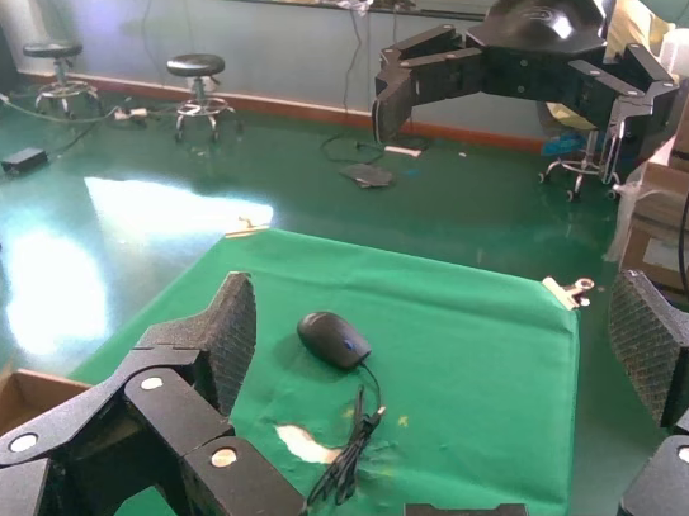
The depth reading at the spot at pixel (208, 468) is 85 mm.
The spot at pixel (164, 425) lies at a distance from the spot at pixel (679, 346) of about 104 mm.
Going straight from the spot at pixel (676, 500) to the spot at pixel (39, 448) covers 97 mm.
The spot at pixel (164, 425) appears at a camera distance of 96 mm.
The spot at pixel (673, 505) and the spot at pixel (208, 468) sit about 66 mm from each other.
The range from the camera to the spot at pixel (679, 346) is 112 mm.
